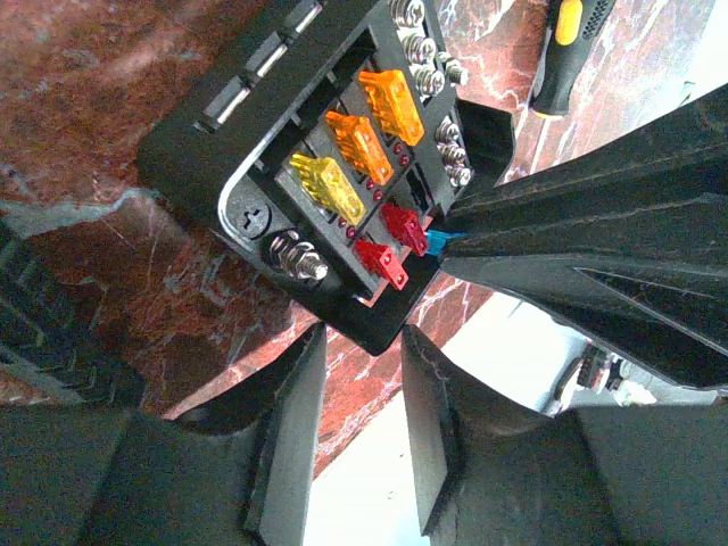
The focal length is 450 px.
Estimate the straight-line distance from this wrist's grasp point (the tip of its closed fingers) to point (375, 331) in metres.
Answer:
0.01

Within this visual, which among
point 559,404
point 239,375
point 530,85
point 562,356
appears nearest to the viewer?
point 239,375

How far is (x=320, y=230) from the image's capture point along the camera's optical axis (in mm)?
104

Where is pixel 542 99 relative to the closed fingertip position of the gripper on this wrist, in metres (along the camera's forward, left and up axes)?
(0.067, -0.093, 0.103)

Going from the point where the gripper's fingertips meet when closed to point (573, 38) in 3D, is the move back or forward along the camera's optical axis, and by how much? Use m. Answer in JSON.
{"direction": "forward", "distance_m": 0.045}

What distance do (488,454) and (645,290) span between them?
78 mm

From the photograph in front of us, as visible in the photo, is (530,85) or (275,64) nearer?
(275,64)

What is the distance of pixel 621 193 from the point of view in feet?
0.33

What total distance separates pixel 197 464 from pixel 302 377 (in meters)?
0.06

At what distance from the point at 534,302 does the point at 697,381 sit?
0.05 metres

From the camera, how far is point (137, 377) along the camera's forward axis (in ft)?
0.34

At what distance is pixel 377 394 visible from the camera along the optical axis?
0.23 metres

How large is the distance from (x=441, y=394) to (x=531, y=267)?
0.145 ft

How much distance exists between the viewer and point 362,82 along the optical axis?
0.10 metres

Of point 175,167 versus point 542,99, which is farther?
point 542,99

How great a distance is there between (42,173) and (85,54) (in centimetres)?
2.3

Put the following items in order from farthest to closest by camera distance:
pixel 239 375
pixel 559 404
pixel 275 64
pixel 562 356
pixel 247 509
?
pixel 559 404, pixel 562 356, pixel 239 375, pixel 275 64, pixel 247 509

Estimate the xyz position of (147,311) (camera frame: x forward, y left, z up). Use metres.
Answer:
(0.110, 0.054, -0.009)

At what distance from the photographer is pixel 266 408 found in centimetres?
7.9

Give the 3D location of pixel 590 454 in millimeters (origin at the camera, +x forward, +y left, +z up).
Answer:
(33, -17, -13)

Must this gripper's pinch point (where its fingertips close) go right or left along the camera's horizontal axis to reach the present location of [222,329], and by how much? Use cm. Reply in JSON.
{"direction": "left", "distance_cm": 3.6}

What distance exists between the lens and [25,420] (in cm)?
3.3

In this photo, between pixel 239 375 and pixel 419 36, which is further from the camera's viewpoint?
pixel 239 375

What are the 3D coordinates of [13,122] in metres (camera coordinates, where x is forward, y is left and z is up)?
(0.075, 0.060, 0.026)

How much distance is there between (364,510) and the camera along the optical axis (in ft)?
0.88

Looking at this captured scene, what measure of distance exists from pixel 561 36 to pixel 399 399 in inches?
7.82

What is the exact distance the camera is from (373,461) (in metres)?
0.26
